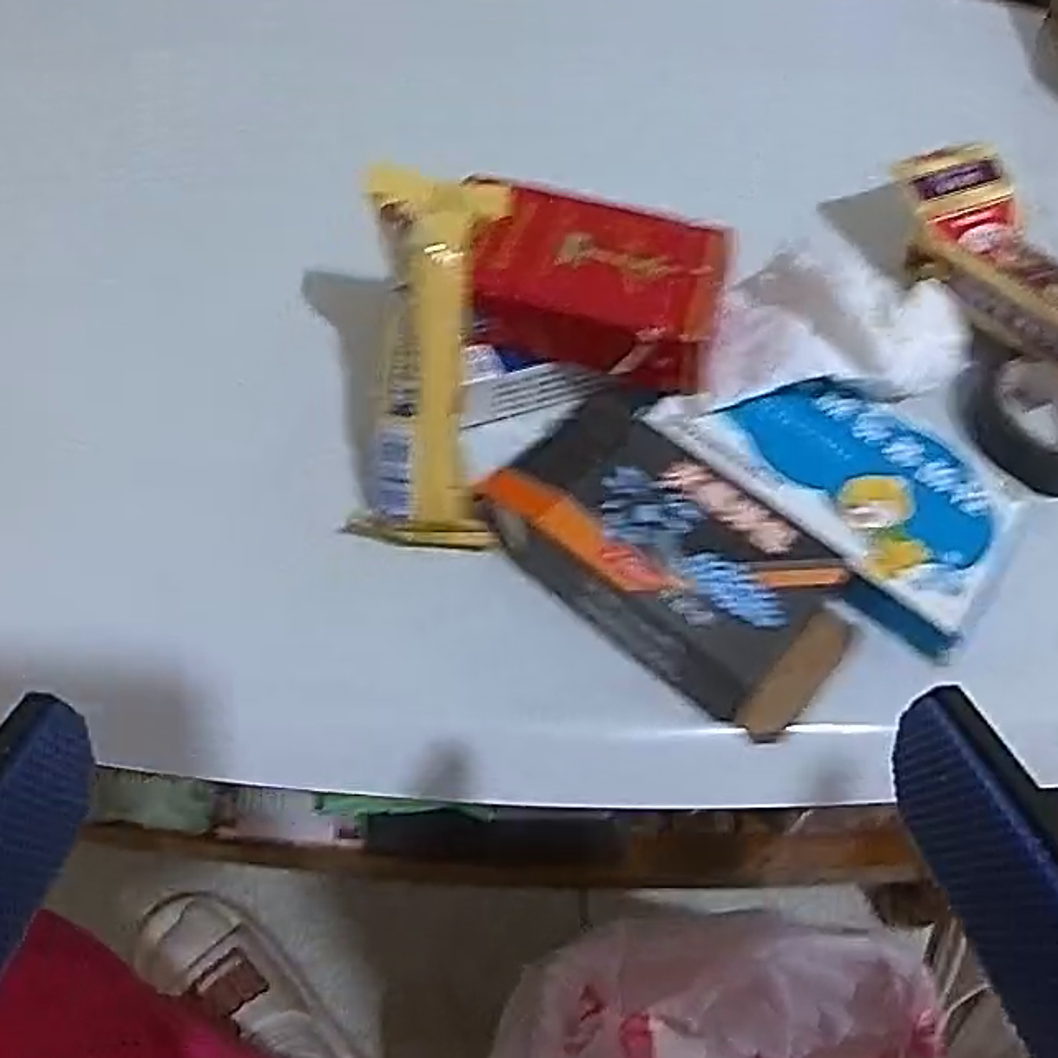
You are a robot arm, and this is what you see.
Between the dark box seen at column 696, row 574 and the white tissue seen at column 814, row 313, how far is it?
93 mm

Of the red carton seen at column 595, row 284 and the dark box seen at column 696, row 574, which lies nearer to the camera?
the dark box

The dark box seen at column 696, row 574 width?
53 mm

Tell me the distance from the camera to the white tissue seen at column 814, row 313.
290 mm

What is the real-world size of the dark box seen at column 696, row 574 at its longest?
102 mm

